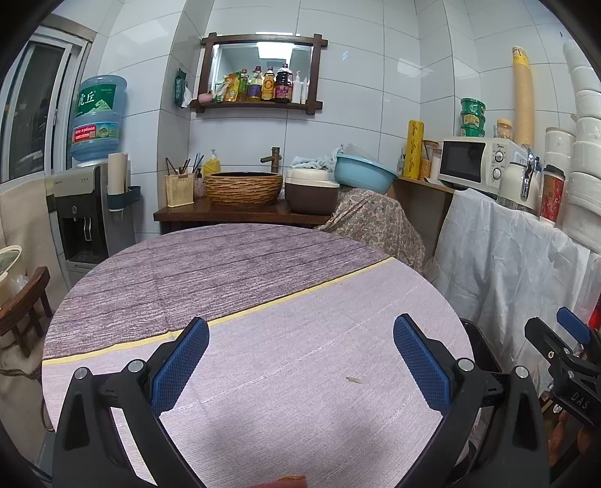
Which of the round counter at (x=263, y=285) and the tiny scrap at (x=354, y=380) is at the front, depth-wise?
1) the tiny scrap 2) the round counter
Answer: 1
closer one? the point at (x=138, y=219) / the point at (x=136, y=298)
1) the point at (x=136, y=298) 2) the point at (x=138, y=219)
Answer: 1
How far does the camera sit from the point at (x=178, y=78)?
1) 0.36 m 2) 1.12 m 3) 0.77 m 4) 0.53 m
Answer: 3
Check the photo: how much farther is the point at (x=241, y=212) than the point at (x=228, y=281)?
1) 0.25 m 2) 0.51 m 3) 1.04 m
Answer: 2
